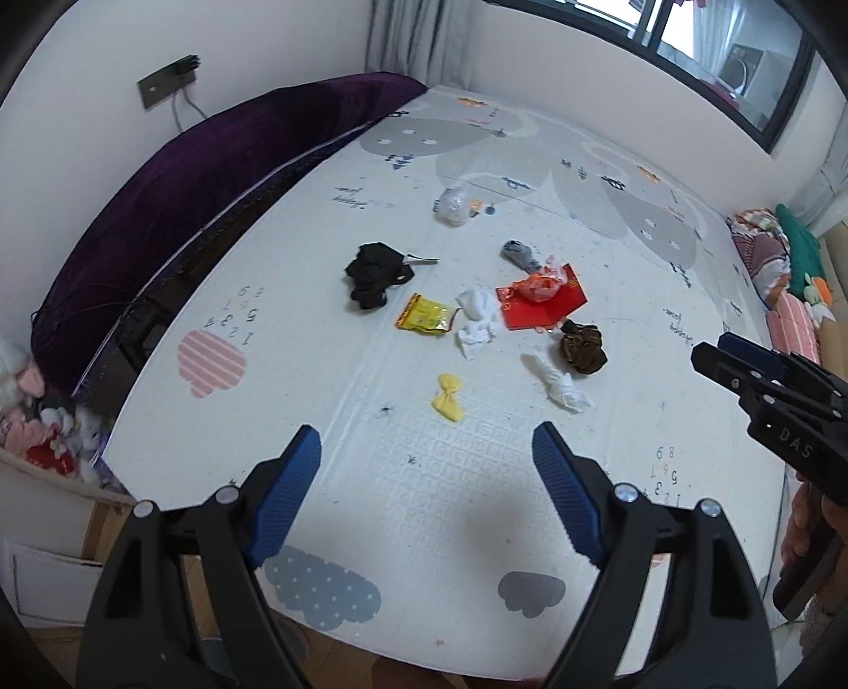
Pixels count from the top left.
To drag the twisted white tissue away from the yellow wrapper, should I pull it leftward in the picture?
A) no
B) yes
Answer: A)
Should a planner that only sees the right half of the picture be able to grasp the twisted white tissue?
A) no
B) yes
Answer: B)
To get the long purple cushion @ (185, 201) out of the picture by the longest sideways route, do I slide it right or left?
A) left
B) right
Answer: B)
